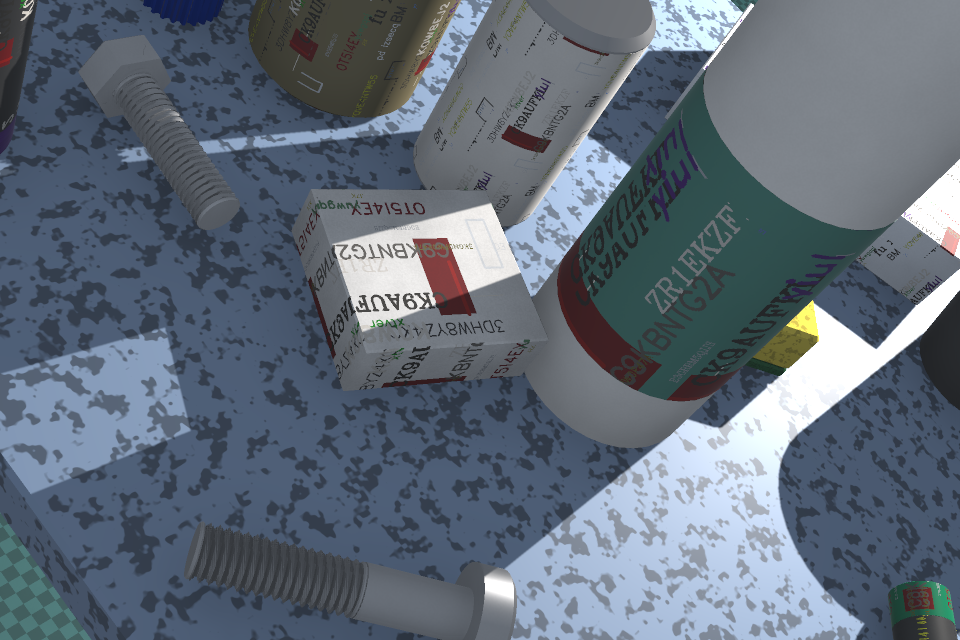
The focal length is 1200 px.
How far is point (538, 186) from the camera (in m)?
0.549
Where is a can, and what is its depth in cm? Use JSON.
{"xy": [529, 97], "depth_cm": 50.2}
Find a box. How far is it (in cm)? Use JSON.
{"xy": [415, 287], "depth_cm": 48.8}
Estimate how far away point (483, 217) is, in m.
0.529
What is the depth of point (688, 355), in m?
0.470
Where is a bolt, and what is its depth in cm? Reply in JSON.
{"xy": [158, 125], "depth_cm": 49.1}
